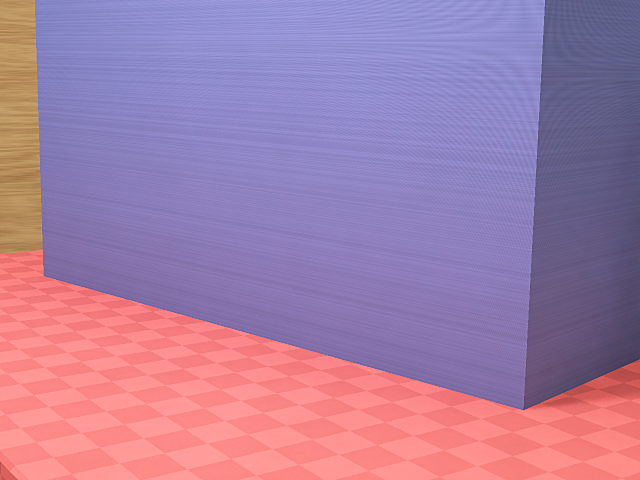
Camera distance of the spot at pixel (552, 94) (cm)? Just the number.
45.2
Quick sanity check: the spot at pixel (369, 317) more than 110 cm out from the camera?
no
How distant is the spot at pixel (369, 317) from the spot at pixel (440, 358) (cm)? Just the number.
4.7
